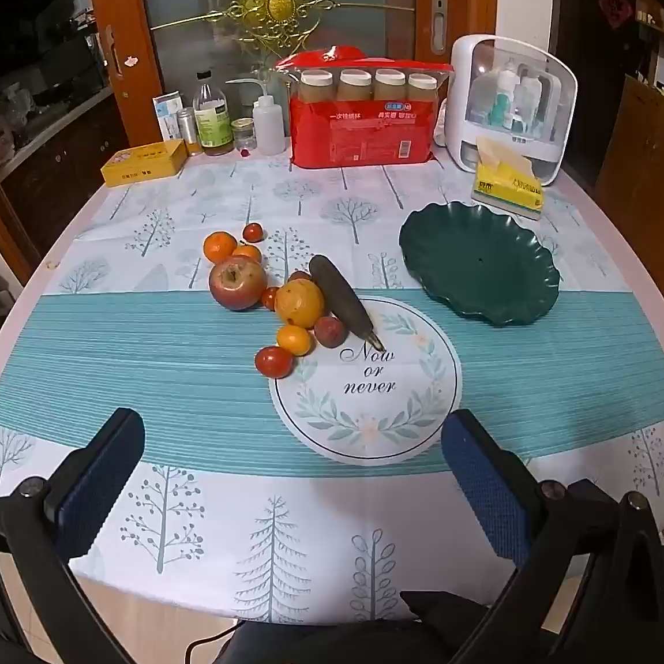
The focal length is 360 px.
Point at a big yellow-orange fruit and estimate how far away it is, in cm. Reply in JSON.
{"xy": [298, 302], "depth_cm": 37.5}
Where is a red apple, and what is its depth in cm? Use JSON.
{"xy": [237, 281], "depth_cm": 39.6}
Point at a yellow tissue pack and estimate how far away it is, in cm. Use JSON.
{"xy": [503, 187], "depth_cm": 51.3}
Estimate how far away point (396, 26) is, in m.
0.587
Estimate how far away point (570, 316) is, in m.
0.378
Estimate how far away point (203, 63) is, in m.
0.670
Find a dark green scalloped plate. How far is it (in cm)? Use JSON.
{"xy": [475, 260], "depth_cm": 44.9}
